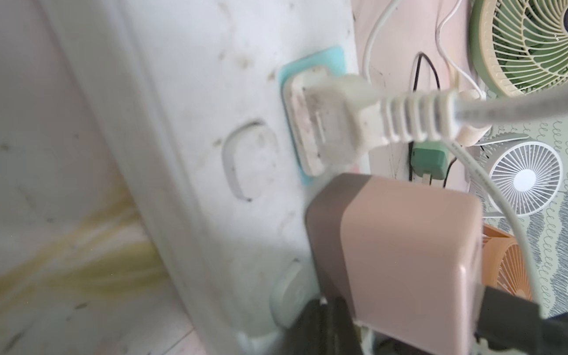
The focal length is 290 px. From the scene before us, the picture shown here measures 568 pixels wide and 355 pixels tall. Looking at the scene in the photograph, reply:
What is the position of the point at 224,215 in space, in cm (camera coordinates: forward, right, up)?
(6.9, -1.2, -0.8)

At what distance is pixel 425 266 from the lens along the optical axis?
0.07 m

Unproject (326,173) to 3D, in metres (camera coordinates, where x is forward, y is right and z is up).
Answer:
(0.090, 0.013, 0.001)

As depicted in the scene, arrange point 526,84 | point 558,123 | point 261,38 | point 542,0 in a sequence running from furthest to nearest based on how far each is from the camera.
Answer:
point 558,123 > point 526,84 > point 542,0 > point 261,38

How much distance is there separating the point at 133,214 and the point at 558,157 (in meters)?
0.60

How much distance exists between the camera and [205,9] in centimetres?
5.6

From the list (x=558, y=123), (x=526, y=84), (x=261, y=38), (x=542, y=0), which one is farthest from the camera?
(x=558, y=123)

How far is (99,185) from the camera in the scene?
0.08m

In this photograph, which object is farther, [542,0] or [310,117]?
[542,0]

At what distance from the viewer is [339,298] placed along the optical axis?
0.299 feet

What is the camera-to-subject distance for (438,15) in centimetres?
27.3

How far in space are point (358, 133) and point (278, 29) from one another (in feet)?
0.10

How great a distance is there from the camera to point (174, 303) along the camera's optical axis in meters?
0.10

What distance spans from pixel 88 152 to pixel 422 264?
82mm

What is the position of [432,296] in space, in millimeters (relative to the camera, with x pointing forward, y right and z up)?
(69, 36, -27)

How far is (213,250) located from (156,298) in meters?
0.04

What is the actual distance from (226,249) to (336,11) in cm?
7.0

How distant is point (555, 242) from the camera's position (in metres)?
0.57

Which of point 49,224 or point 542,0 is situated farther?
point 542,0

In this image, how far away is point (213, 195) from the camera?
0.217 ft

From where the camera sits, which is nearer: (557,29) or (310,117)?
(310,117)

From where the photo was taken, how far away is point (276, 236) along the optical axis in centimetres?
8.0

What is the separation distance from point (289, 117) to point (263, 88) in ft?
0.04
